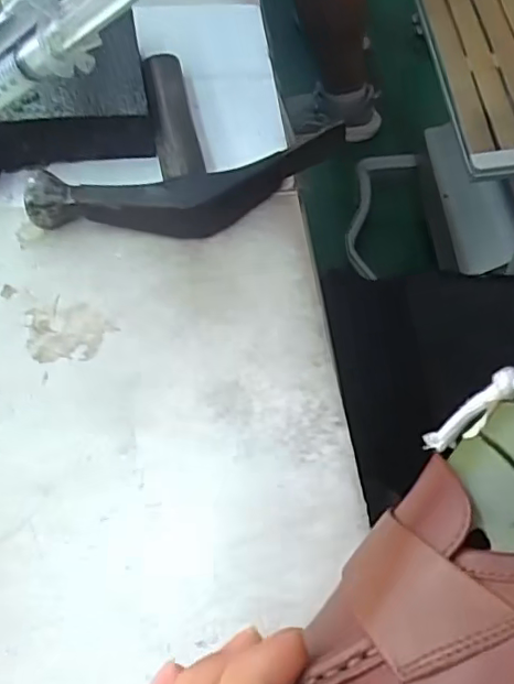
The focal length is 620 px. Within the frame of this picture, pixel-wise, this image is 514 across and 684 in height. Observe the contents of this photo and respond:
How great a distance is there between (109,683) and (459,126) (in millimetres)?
662

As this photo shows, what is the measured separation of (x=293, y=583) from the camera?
24.7 centimetres

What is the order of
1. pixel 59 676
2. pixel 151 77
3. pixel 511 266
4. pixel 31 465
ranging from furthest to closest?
pixel 511 266 → pixel 151 77 → pixel 31 465 → pixel 59 676

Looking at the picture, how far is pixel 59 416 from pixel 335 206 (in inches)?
38.45

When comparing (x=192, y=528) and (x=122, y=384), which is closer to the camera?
(x=192, y=528)

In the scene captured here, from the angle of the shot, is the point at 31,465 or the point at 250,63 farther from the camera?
the point at 250,63

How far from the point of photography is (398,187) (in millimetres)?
1201

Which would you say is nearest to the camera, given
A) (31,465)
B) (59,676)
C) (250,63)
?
(59,676)

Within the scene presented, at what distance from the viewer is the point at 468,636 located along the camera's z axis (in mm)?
147

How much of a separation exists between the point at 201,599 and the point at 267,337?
117 mm

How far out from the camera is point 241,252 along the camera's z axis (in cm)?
31.8

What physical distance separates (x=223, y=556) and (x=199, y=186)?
17.9 centimetres

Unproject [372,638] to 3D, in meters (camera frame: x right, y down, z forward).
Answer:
(0.029, 0.075, 0.158)

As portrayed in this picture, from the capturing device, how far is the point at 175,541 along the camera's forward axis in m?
0.255

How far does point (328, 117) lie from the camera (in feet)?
4.407

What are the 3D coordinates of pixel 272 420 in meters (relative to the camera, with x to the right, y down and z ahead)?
(0.007, 0.035, 0.276)

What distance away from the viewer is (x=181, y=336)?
0.299 meters

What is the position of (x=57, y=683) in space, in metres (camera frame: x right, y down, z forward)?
(-0.073, 0.126, 0.235)

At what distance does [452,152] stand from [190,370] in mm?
879

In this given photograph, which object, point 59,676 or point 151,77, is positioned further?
point 151,77

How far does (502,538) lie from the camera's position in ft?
0.534

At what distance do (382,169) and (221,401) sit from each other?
3.284ft

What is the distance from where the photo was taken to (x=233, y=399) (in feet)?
0.923
